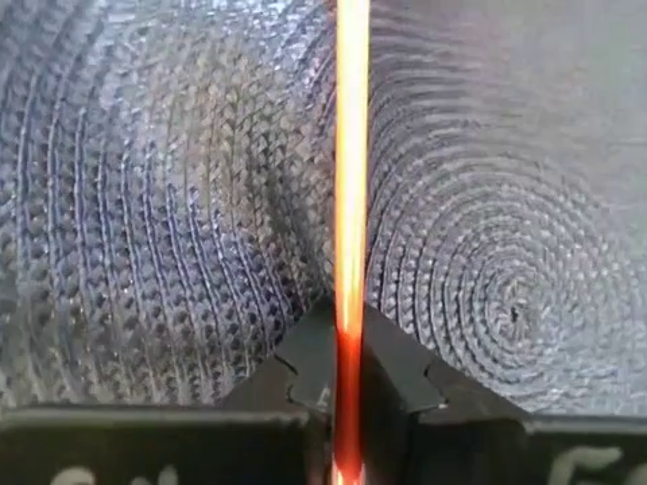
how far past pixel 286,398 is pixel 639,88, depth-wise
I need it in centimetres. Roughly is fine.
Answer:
10 centimetres
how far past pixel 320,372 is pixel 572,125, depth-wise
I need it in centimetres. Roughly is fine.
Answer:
9 centimetres
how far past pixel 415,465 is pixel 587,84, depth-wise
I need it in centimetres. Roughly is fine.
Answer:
11 centimetres
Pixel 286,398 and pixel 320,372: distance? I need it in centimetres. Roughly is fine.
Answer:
1 centimetre
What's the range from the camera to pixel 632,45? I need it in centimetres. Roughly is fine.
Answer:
16 centimetres
